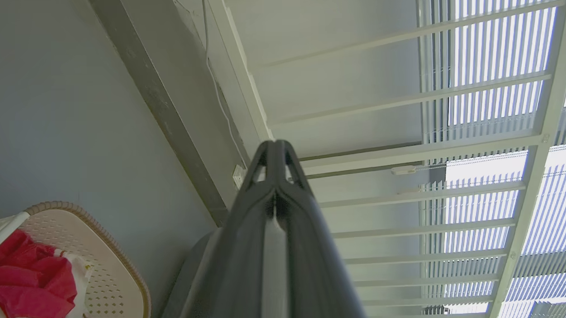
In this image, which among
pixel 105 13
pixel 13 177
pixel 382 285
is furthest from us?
pixel 382 285

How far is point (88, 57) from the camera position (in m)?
0.538

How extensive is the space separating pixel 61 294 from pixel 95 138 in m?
0.301

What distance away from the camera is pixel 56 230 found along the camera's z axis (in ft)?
1.217

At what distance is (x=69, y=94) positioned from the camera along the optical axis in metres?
0.490

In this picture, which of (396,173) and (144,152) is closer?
(144,152)

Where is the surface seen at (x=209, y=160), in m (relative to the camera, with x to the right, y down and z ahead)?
(-0.233, 0.004, 0.851)

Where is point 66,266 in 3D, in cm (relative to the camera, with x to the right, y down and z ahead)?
(-31.7, 16.0, 38.4)

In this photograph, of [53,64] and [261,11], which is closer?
[53,64]

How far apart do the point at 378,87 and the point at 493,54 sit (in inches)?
12.43

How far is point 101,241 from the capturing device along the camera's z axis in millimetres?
399

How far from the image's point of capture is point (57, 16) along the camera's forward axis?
0.474 meters

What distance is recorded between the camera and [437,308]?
1424mm

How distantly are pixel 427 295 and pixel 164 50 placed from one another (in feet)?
5.059

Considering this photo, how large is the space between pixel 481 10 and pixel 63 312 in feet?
3.549

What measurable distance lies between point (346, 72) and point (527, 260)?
124.7cm

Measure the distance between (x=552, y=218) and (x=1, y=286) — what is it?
66.15 inches

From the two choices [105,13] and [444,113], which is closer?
[105,13]

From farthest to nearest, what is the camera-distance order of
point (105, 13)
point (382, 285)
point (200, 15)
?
point (382, 285), point (200, 15), point (105, 13)

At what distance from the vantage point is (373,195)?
1.191m

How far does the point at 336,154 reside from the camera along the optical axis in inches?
42.16

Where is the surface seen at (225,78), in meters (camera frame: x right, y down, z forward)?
(-0.219, -0.303, 0.995)

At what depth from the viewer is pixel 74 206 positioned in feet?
1.122
